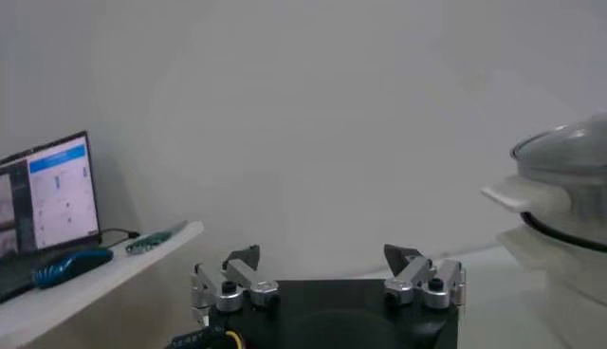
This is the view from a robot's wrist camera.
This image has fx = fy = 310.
Roughly how far is the spot at (x=470, y=213) from the spot at (x=445, y=204) in the actual scene? Tell me briefly. -> Straight line: 5.2 cm.
Where along the depth axis is the spot at (x=491, y=27), counting from the camera? Tell me briefly. -> Roughly 55.2 cm from the viewpoint.
i need the depth for the spot at (x=518, y=37)
Tell me briefly. -> About 54.7 cm.
